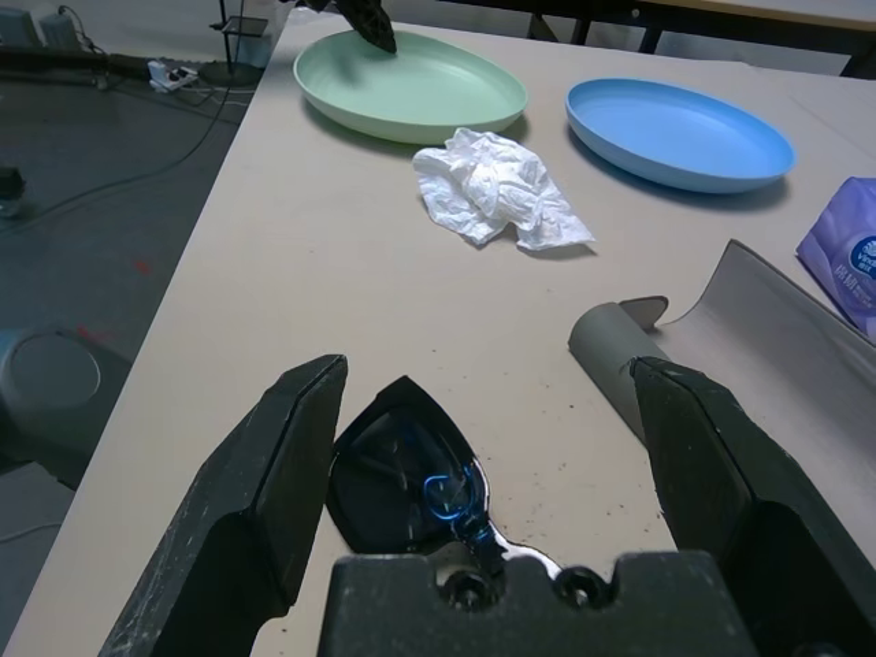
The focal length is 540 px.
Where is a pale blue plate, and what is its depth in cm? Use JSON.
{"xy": [679, 137], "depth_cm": 46.9}
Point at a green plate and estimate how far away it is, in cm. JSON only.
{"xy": [412, 96], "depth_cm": 46.0}
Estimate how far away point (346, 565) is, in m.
0.063
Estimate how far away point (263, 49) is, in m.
2.301
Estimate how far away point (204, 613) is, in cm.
7.0
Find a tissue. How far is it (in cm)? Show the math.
Pixel: (485, 184)
Edge pixels: (455, 231), (545, 169)
Size in the image = √((545 − 455)² + (231 − 169)²) = 109 px
Actual size ≈ 6.9 cm
Distance = focal length × actual size ÷ size in the image = 540 × 6.9 ÷ 109 = 34.2 cm
